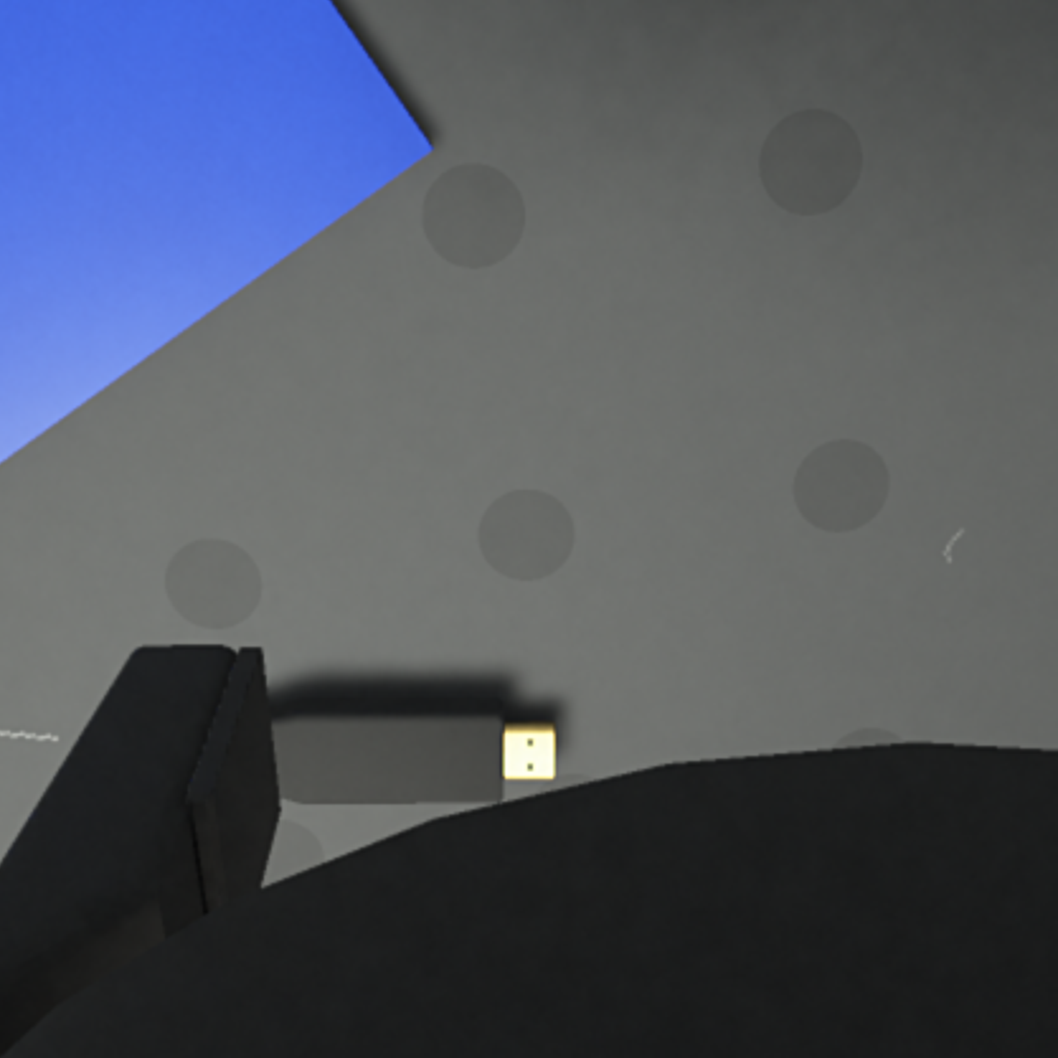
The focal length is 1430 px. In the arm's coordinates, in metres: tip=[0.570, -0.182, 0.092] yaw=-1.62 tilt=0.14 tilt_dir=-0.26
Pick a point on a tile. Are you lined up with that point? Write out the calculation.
Tile: pixel (41, 130)
Where the gripper would land: (605, 451)
Offset right in the picture ≈ -0.067 m
Offset up in the picture ≈ 0.042 m
Picture right, in the arm's axes = (cos(yaw), sin(yaw)) = (cos(-1.62), sin(-1.62)) = (-0.049, -0.999)
Picture up, in the arm's axes = (-sin(yaw), cos(yaw)) = (0.999, -0.049)
Move = offset right × picture right + offset up × picture up = -0.067 × (-0.049, -0.999) + 0.042 × (0.999, -0.049) = (0.045, 0.065) m
Goal = tip + move = (0.570, -0.182) + (0.045, 0.065) = (0.615, -0.117) m
Length of the move = √(0.045² + 0.065²) = 0.079 m
Lined up (within 0.02 m)? 0.079 ≥ 0.02, so no
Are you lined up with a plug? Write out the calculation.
Plug: pixel (404, 749)
Where the gripper would land: (605, 451)
Offset right in the picture ≈ -0.028 m
Offset up in the picture ≈ -0.038 m
Picture right, in the arm's axes = (cos(yaw), sin(yaw)) = (cos(-1.62), sin(-1.62)) = (-0.049, -0.999)
Picture up, in the arm's axes = (-sin(yaw), cos(yaw)) = (0.999, -0.049)
Move = offset right × picture right + offset up × picture up = -0.028 × (-0.049, -0.999) + (-0.038) × (0.999, -0.049) = (-0.037, 0.030) m
Goal = tip + move = (0.570, -0.182) + (-0.037, 0.030) = (0.533, -0.152) m
Length of the move = √((-0.037)² + 0.030²) = 0.048 m
Lined up (within 0.02 m)? 0.048 ≥ 0.02, so no
